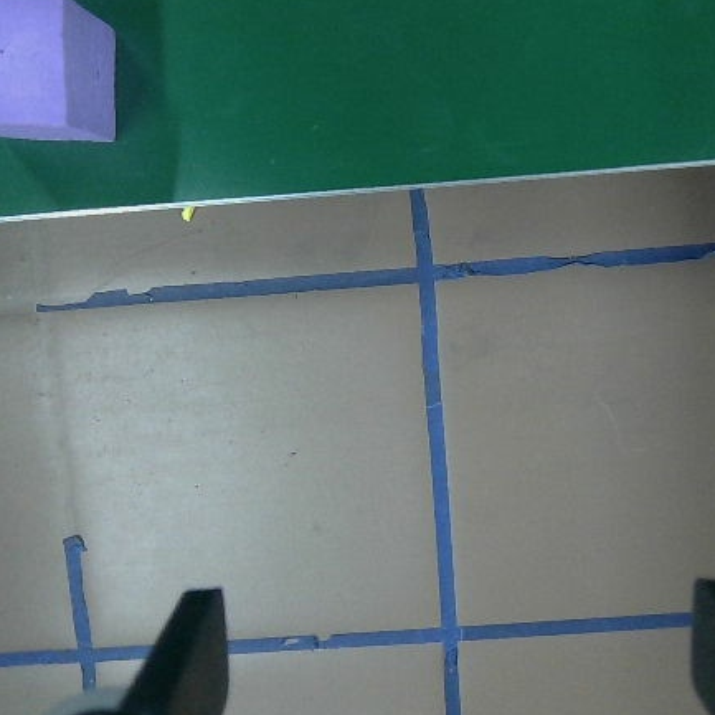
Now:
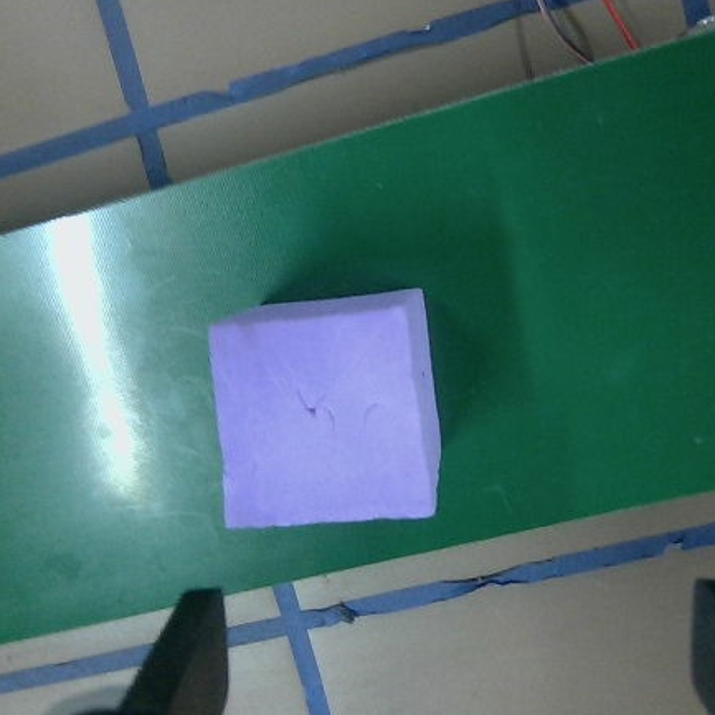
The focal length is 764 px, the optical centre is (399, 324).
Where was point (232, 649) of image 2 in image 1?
[373, 287]
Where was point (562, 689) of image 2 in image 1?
[612, 351]
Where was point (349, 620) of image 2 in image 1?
[467, 276]
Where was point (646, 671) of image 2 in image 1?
[675, 345]
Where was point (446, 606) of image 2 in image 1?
[541, 276]
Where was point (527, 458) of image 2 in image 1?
[660, 110]
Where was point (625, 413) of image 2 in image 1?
out of view
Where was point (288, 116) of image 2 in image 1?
out of view
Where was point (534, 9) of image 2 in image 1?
out of view
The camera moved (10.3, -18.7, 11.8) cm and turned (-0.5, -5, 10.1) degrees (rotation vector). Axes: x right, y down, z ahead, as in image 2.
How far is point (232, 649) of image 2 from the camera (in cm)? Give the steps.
Same point in image 1: (373, 287)
Lens distortion: small
Corrected for the turn = (373, 287) rotated by (0.5, 5, -10.1) degrees = (433, 280)
Disparity in y = 280 - 649 = -369 px
Pixels from centre = 280 - 324 = -44 px
Depth = (focal length * move down - pixels from centre * move ahead) / disparity = (764 * (-18.7) - (-44) * 11.8) / (-369) = (-14286.8 - (-519.2)) / (-369) = -13767.6 / (-369) = 37.3 cm
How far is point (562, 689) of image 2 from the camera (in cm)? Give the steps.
Same point in image 1: (612, 351)
Lens distortion: small
Corrected for the turn = (612, 351) rotated by (0.5, 5, -10.1) degrees = (686, 300)
Disparity in y = 300 - 689 = -389 px
Pixels from centre = 300 - 324 = -24 px
Depth = (focal length * move down - pixels from centre * move ahead) / disparity = (764 * (-18.7) - (-24) * 11.8) / (-389) = (-14286.8 - (-283.2)) / (-389) = -14003.6 / (-389) = 36.0 cm
